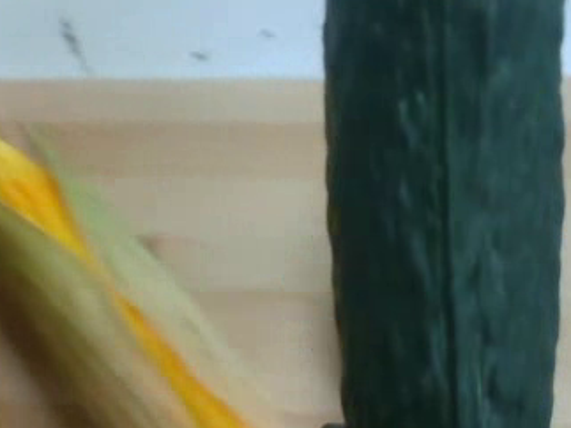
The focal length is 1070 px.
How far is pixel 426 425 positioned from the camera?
14.0 centimetres

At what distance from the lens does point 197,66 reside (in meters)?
0.46

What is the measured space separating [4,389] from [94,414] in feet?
0.16

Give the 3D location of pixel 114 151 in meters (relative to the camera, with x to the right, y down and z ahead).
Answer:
(-0.071, -0.026, 0.445)

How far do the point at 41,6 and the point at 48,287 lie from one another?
0.15 metres

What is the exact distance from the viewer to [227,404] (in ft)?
1.21

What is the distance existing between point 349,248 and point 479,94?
1.05 inches

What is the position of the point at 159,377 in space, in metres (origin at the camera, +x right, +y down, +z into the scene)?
(-0.044, 0.057, 0.369)

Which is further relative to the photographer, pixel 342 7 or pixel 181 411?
pixel 181 411

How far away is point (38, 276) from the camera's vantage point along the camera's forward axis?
38.8 centimetres

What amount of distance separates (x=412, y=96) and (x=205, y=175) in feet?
0.99

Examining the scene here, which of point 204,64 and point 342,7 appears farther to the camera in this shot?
point 204,64

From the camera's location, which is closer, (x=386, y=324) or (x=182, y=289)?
(x=386, y=324)

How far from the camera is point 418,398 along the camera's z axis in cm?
14.0

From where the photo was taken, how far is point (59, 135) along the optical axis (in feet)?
1.48

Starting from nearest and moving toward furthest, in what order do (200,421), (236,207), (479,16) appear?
1. (479,16)
2. (200,421)
3. (236,207)

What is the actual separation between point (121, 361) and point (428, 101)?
256mm

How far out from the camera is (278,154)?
0.44 m

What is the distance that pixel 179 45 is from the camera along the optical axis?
0.46 m

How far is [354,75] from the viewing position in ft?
0.47

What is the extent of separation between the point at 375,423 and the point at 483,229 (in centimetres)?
3.0

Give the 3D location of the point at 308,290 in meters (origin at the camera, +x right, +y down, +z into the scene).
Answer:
(0.009, 0.030, 0.415)

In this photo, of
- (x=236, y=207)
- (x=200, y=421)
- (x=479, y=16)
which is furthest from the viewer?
(x=236, y=207)
